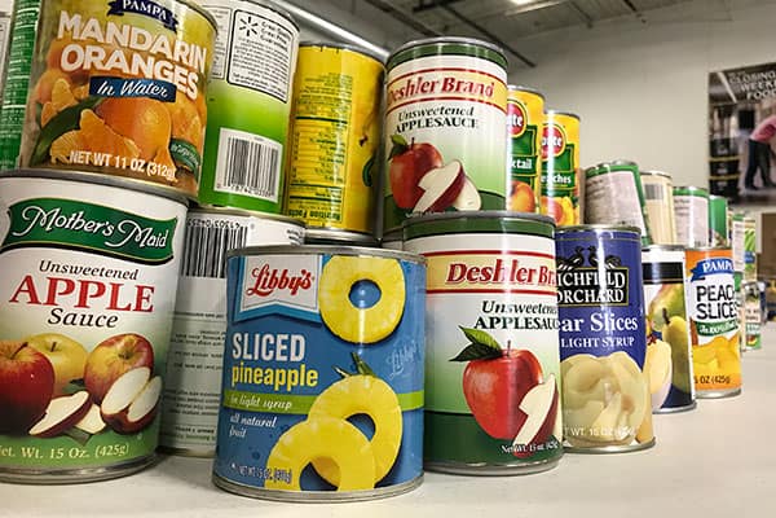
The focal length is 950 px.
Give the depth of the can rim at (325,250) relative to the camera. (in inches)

15.8

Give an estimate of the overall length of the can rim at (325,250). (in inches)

3.3

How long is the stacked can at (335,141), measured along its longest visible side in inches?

4.4

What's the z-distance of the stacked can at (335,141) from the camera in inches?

21.8

